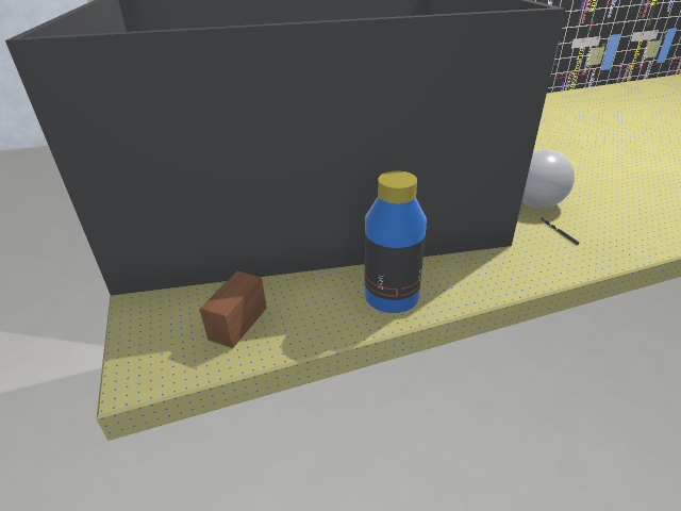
How much more distant from the viewpoint is the ball at column 548, row 179 than the bottle at column 394, row 244?
a. 138 millimetres
b. 70 millimetres
Answer: a.
Work out how far the ball at column 548, row 179 is from the block at column 233, row 309.
a. 205 millimetres
b. 361 millimetres
Answer: b.
Can you tell how far point column 420, row 192 is from the camera?
a. 1422 millimetres
b. 776 millimetres
c. 423 millimetres
d. 231 millimetres
Answer: c.
Point column 128, row 463 nearer to the lens than the block at column 233, row 309?
a. Yes
b. No
Answer: b.
Work out how far point column 192, row 130 is from the camera's viewpoint.
a. 557 millimetres
b. 870 millimetres
c. 356 millimetres
Answer: c.
In this picture, how far from the camera is point column 545, row 154?
a. 505 millimetres
b. 155 millimetres
c. 341 millimetres
d. 230 millimetres
Answer: a.
For point column 388, row 183 and point column 119, row 291, whose distance to the camera is larger?
a. point column 388, row 183
b. point column 119, row 291
Answer: b.
Distance, point column 192, row 130 to the bottle at column 394, row 244?
a. 180 millimetres
b. 84 millimetres
Answer: a.
